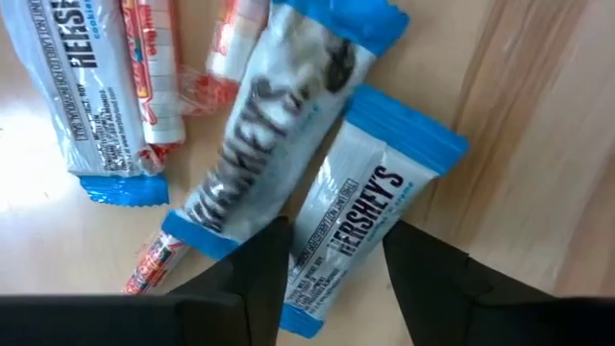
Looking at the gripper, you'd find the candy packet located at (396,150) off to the right in this shot.
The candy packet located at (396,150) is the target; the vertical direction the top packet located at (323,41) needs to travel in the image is down.
